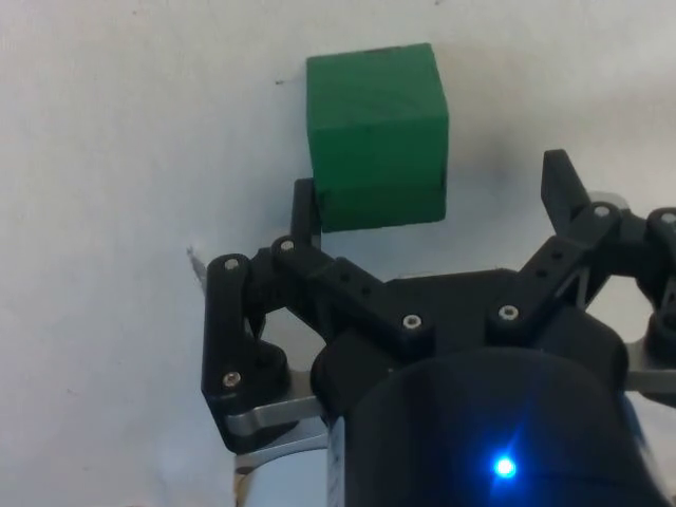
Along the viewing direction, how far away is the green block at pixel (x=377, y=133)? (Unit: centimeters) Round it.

About 22 centimeters.

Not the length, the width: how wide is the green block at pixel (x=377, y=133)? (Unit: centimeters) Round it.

My estimate is 5 centimeters.

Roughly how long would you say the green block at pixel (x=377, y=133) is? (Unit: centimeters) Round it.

That's around 7 centimeters.

